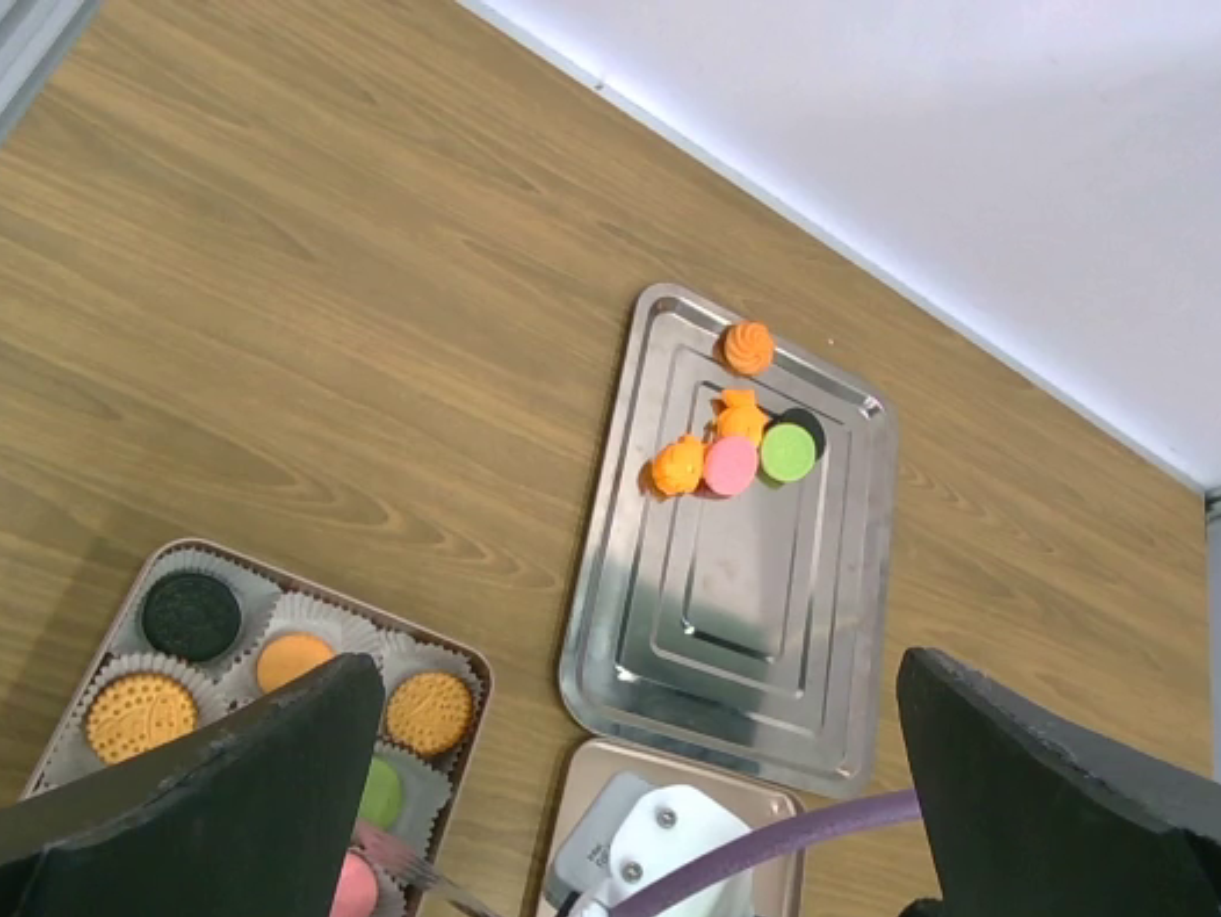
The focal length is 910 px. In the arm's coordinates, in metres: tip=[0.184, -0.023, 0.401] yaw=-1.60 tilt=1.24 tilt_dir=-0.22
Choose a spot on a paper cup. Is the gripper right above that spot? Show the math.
Paper cup: pixel (254, 590)
Where the gripper would land: (295, 798)
Gap right in the picture ≈ -0.035 m
Gap up in the picture ≈ 0.106 m
Picture right, in the arm's axes = (cos(yaw), sin(yaw)) = (cos(-1.60), sin(-1.60)) = (-0.029, -1.000)
Picture up, in the arm's axes = (-sin(yaw), cos(yaw)) = (1.000, -0.029)
Move = gap right × picture right + gap up × picture up = -0.035 × (-0.029, -1.000) + 0.106 × (1.000, -0.029) = (0.107, 0.032) m
Target = tip + move = (0.184, -0.023) + (0.107, 0.032) = (0.291, 0.009) m
Distance to move = √(0.107² + 0.032²) = 0.112 m
Lined up (within 0.02 m)? 0.112 ≥ 0.02, so no
